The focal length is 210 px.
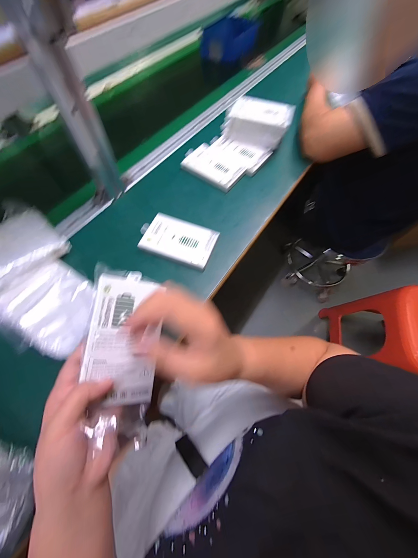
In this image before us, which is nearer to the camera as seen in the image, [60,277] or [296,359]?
[296,359]

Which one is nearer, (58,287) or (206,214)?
(58,287)

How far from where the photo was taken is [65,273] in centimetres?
36.8

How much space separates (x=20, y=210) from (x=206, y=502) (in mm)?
532

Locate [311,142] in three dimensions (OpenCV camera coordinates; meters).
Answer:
(0.240, -0.318, 0.492)

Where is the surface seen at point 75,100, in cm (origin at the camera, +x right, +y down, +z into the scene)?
(-19.2, -25.7, 30.3)

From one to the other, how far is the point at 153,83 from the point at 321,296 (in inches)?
44.22

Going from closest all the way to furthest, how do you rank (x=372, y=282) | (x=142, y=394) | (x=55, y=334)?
(x=142, y=394)
(x=55, y=334)
(x=372, y=282)

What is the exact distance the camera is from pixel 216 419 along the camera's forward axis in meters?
0.349

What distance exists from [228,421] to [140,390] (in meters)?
0.170

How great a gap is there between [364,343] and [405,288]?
442mm

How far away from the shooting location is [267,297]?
109.0cm

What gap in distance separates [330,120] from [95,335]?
1.962 ft

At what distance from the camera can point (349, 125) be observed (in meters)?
0.435

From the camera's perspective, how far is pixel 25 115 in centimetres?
53.5

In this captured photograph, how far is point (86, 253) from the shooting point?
0.384m

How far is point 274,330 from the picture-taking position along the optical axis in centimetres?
109.7

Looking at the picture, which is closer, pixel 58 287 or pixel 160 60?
pixel 58 287

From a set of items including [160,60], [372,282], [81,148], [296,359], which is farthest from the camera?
[372,282]

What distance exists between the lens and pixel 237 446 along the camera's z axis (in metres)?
0.220

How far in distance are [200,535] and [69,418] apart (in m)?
0.154

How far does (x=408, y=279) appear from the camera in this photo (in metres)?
1.209

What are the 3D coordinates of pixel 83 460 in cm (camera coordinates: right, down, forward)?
(-11.0, 15.9, 18.5)
